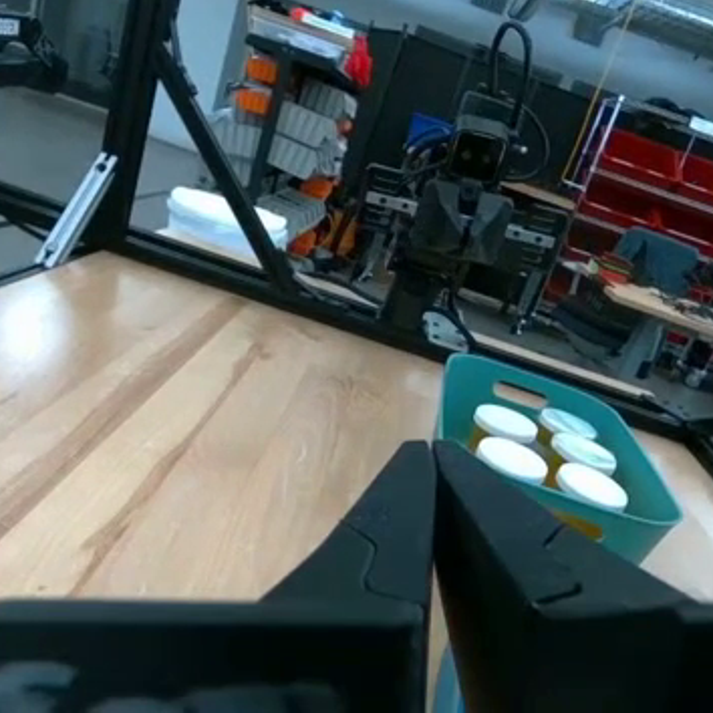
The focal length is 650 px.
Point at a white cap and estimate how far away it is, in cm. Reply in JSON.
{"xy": [532, 472], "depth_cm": 39.7}
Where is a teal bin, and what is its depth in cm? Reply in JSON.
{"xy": [631, 530], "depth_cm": 35.9}
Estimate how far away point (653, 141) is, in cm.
376.2
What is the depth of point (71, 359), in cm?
49.1
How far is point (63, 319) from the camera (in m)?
0.55
